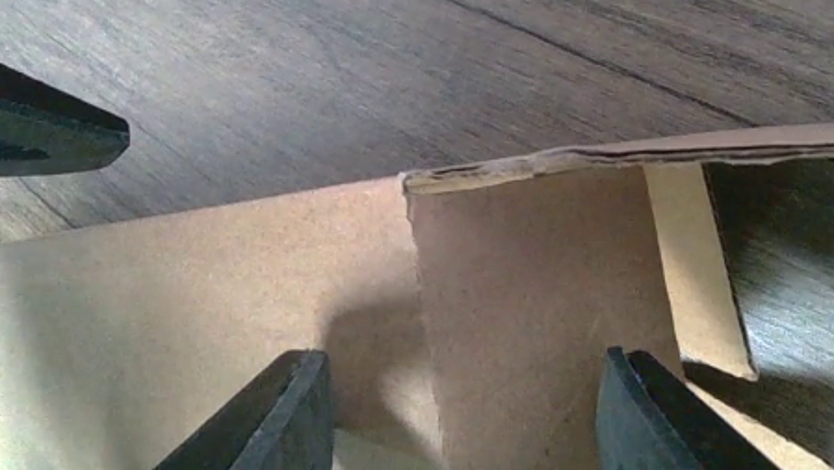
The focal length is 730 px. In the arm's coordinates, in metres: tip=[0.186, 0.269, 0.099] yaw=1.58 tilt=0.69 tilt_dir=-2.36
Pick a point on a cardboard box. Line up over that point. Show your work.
Cardboard box: at (38, 368)
Where the gripper would land: (465, 393)
Error right in the picture ≈ -0.084 m
Error up in the picture ≈ -0.007 m (measured in the arm's xy plane; from this camera angle, the point appears above the landing spot)
Picture right, in the arm's axes = (cos(yaw), sin(yaw)) = (cos(1.58), sin(1.58)) = (-0.009, 1.000)
Picture up, in the arm's axes = (-sin(yaw), cos(yaw)) = (-1.000, -0.009)
Move = error right × picture right + error up × picture up = -0.084 × (-0.009, 1.000) + (-0.007) × (-1.000, -0.009) = (0.008, -0.084) m
Target = tip + move = (0.186, 0.269) + (0.008, -0.084) = (0.194, 0.185) m
Distance to move = √(0.008² + (-0.084)²) = 0.084 m
Lined up to begin with (within 0.02 m)? 0.084 ≥ 0.02, so no
